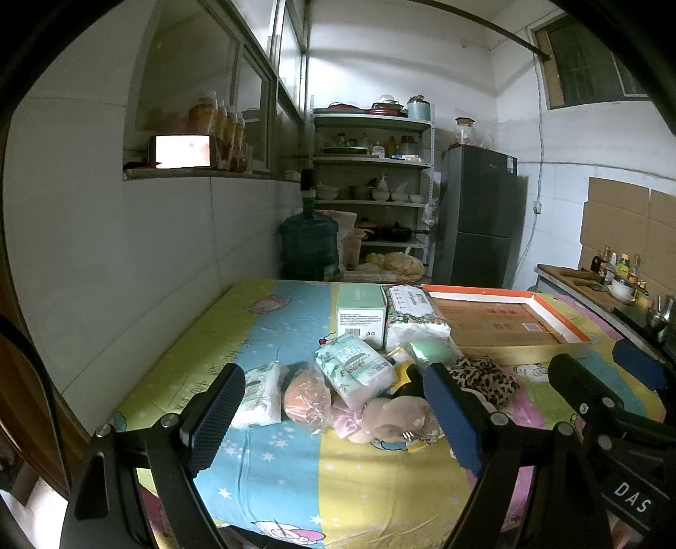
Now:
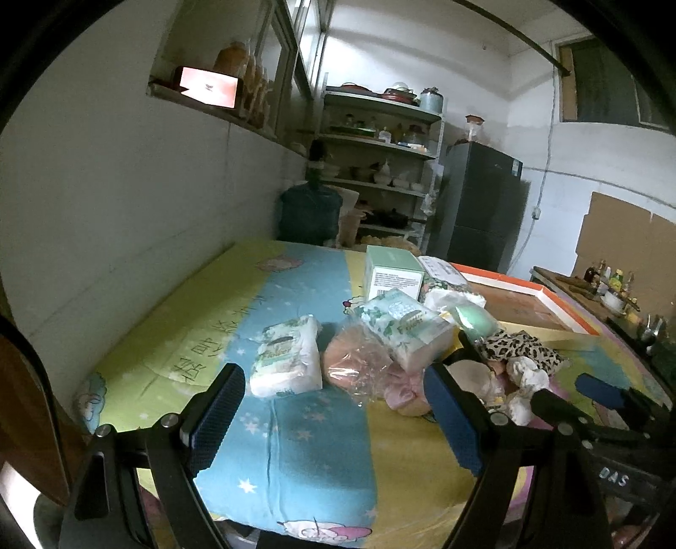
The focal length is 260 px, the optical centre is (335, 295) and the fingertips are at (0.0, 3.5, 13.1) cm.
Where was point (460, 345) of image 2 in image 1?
[407, 379]
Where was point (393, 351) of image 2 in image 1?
[337, 390]
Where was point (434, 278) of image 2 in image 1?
[398, 311]
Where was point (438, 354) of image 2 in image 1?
[380, 392]
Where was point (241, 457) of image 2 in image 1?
[221, 473]
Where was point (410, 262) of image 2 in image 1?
[376, 298]
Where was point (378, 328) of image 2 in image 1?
[327, 371]
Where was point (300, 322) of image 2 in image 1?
[268, 367]
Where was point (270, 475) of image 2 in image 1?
[240, 486]
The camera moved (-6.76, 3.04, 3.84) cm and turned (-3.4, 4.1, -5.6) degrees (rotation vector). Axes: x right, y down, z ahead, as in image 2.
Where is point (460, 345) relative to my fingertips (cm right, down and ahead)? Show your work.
In image 1: (407, 379)
Lens distortion: too large to triangulate
Depth by eye ~ 21.7 cm
Right of the camera ~ 11.5 cm
Down from the camera ~ 4.6 cm
From the fingertips = (right, down, depth) - fingertips = (11.5, 4.6, 21.7) - (0.0, 3.5, 13.1) = (11.5, 1.1, 8.6) cm
Would the fingertips close on that exact spot? no
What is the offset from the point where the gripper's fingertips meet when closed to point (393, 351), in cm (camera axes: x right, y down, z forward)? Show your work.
In image 1: (337, 390)
Lens distortion: small
With the camera's turn undone = (337, 390) rotated by (3.4, -4.1, 5.6) degrees = (310, 372)
Parallax in x = 310 - 393 = -83 px
Pixels from centre = 310 - 335 = -25 px
Depth = (focal length * move right - pixels from centre * move ahead) / parallax = (260 * (-6.76) - (-25) * 3.84) / (-83) = (-1757.6 - (-96)) / (-83) = -1661.6 / (-83) = 20.0 cm
Right of the camera ~ 4.6 cm
Down from the camera ~ 4.4 cm
From the fingertips = (right, down, depth) - fingertips = (4.6, 4.4, 20.0) - (0.0, 3.5, 13.1) = (4.6, 0.9, 6.9) cm
Would the fingertips close on that exact spot? no
